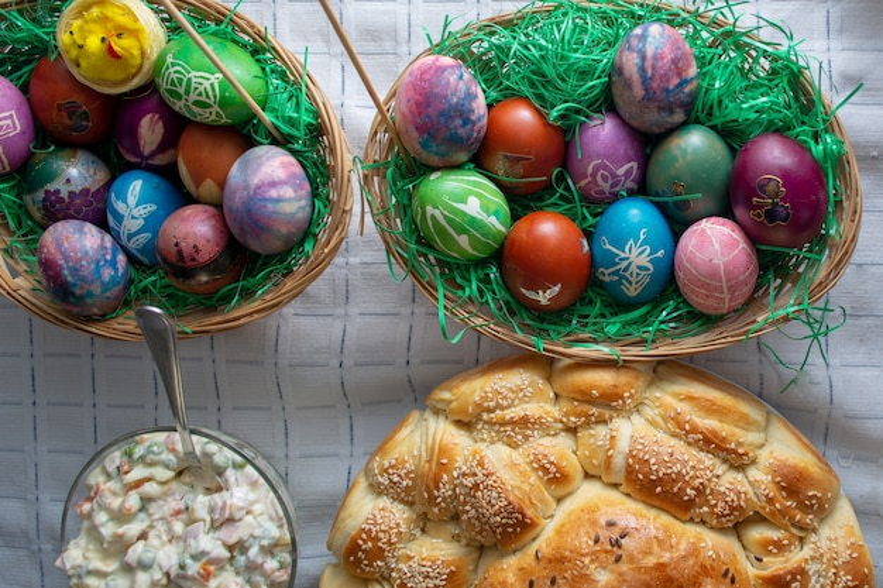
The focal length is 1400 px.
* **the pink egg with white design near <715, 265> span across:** 4.2 cm.
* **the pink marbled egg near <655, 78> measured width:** 4.3 cm.
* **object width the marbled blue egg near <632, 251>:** 4.1 cm.
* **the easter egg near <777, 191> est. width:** 4.8 cm.
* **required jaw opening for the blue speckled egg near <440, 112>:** 4.7 cm.
